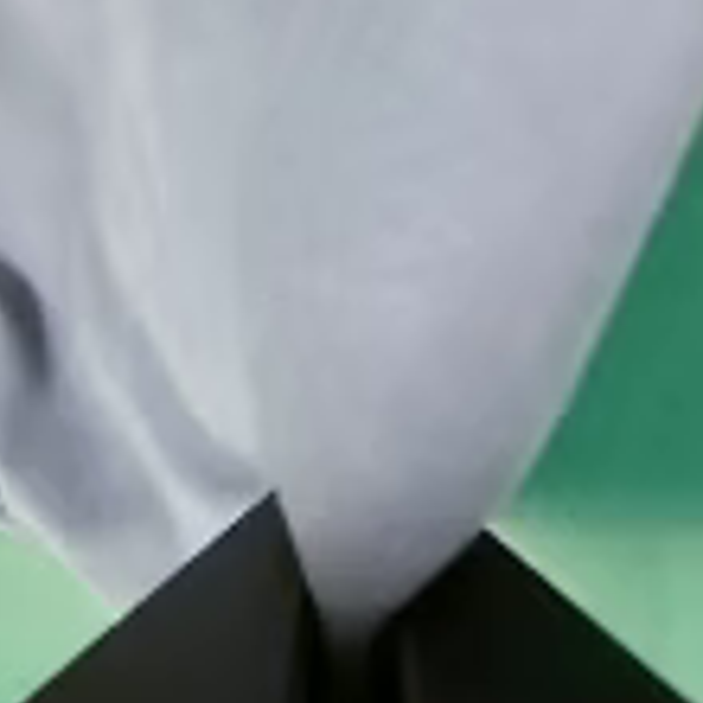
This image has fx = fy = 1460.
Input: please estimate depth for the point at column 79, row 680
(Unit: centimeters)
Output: 11.3 centimeters
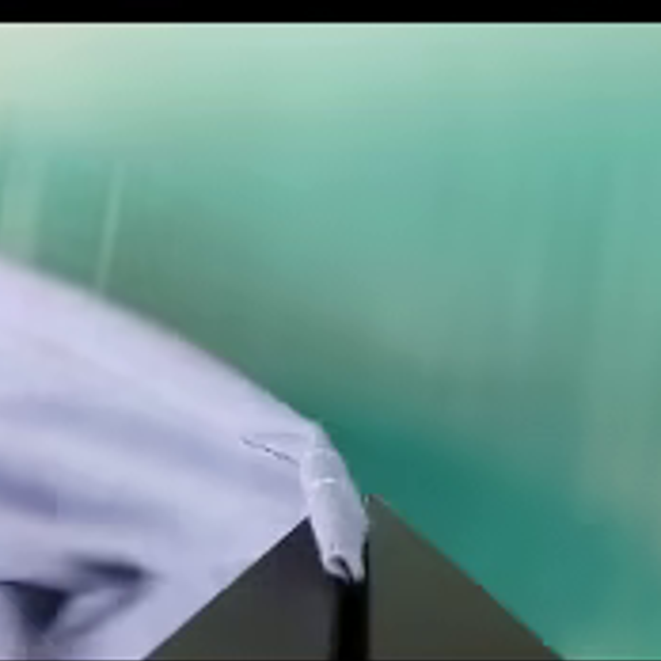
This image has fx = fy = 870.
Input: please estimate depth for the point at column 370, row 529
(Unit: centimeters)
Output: 14.7 centimeters
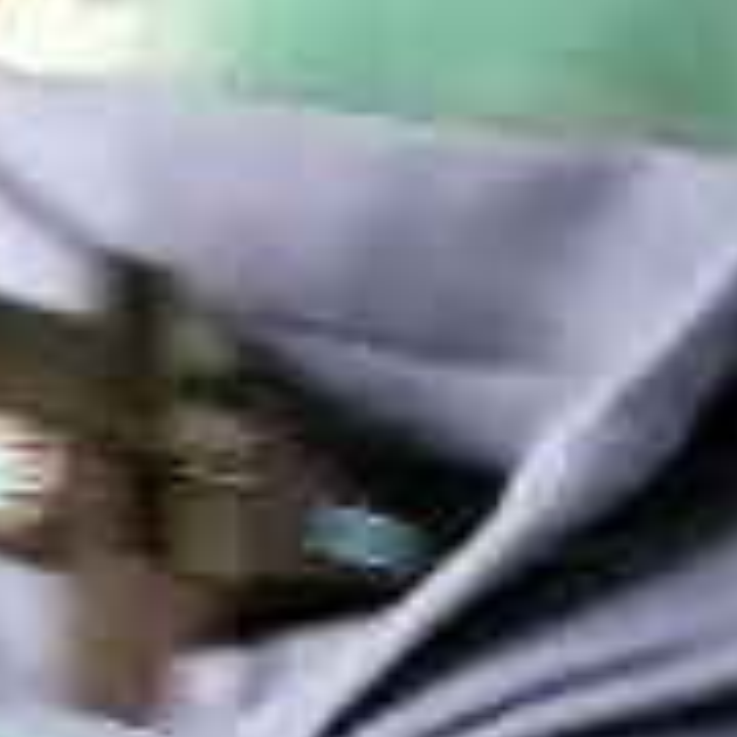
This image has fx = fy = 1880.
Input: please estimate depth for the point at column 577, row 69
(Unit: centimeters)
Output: 45.1 centimeters
